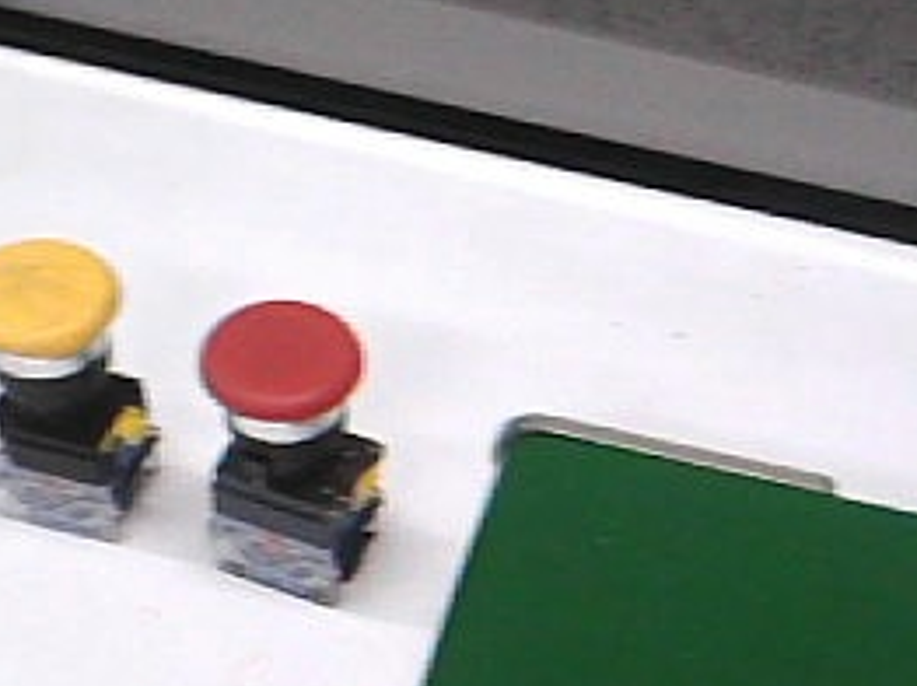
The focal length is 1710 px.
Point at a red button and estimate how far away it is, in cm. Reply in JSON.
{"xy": [285, 362], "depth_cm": 40.3}
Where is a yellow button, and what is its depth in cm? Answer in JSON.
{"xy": [36, 299], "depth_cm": 40.7}
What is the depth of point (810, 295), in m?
0.551
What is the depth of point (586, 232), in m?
0.560
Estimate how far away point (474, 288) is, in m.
0.536
